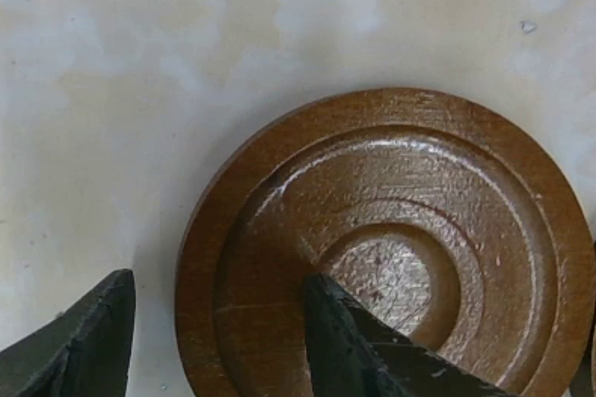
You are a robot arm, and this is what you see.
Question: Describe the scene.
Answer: A round, brown wooden object with concentric grooves and a shiny finish lies on a pale, mottled surface. Two dark gripper fingers reach in from the bottom edge, one of them over the wooden object.

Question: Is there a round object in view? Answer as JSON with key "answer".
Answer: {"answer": "yes"}

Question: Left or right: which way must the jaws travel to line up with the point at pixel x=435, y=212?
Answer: For alignment with the point at pixel x=435, y=212, the direction of travel is right.

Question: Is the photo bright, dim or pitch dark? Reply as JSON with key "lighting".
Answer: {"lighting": "dim"}

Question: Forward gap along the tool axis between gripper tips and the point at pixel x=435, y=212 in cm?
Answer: Ignoring sideways offset, the point at pixel x=435, y=212 is ahead of the fingertips along the gripper's pointing direction by 1.6 cm.

